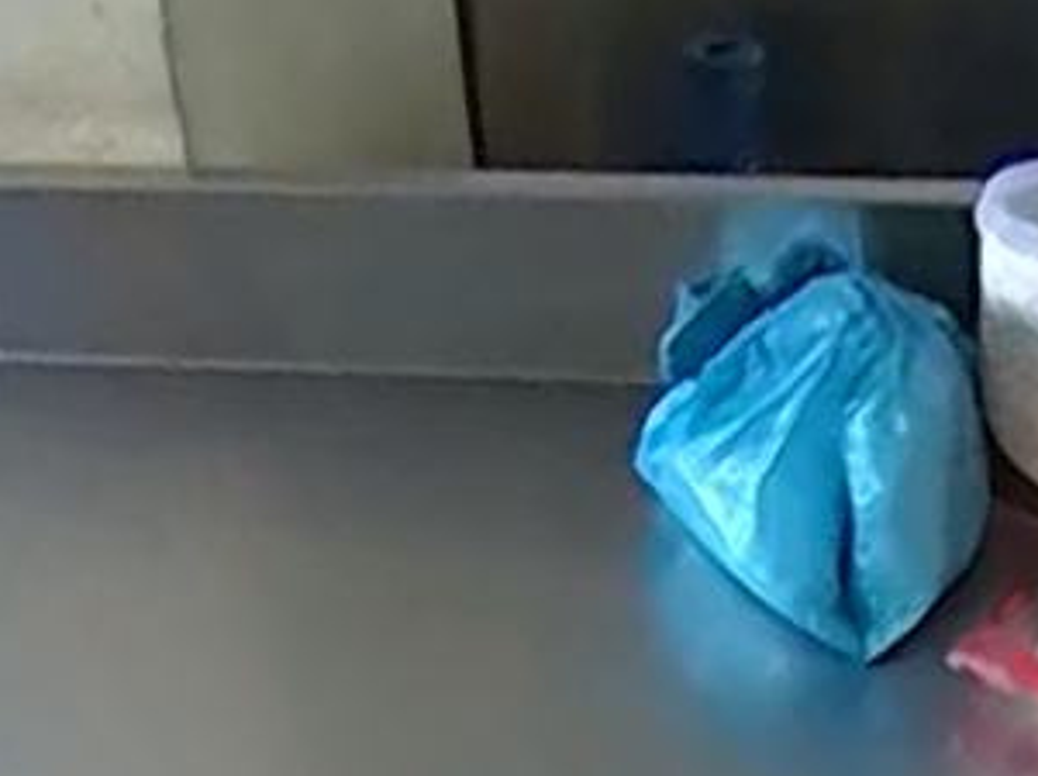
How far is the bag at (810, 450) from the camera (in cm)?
89.1
